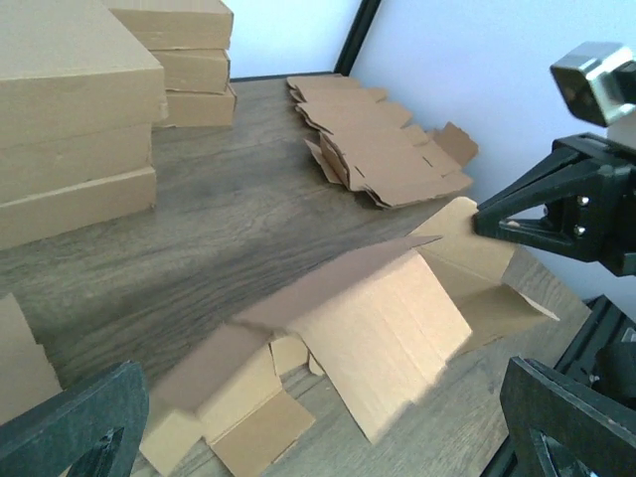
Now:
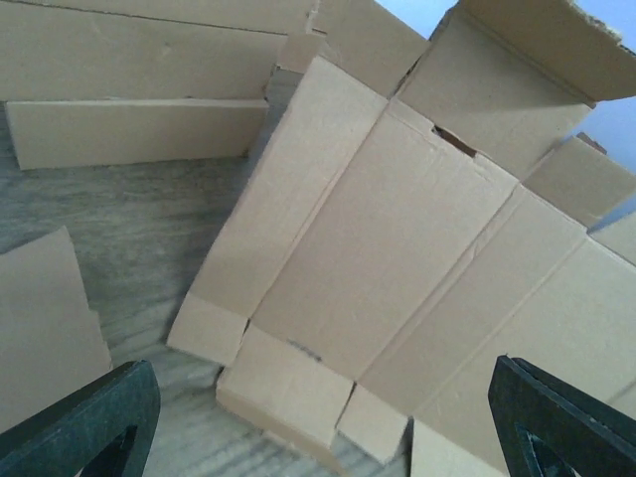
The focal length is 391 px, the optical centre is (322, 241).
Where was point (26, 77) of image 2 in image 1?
out of view
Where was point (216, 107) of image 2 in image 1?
[112, 182]
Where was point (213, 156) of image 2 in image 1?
[123, 214]
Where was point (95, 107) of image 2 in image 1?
[18, 204]
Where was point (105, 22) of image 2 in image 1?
[9, 153]
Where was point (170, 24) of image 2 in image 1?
[56, 141]
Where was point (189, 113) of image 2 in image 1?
[92, 191]
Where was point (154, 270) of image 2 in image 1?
[86, 309]
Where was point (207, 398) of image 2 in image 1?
hidden
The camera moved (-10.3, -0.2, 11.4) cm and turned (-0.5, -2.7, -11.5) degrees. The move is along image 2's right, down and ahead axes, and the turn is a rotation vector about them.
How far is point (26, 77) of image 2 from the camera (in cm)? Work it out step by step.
In image 1: out of view, so can't triangulate
Depth by eye ≈ 21.7 cm
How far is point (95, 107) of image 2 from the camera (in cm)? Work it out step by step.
In image 1: (18, 204)
Lens distortion: small
Corrected for the turn = (18, 204) rotated by (0.5, 2.7, 11.5) degrees = (59, 146)
Disparity in y = 146 - 107 = 39 px
Pixels from centre = 146 - 241 = -95 px
Depth = (focal length * move down - pixels from centre * move ahead) / disparity = (391 * (-0.2) - (-95) * 11.4) / 39 = (-78.2 - (-1083)) / 39 = 1004.8 / 39 = 25.8 cm
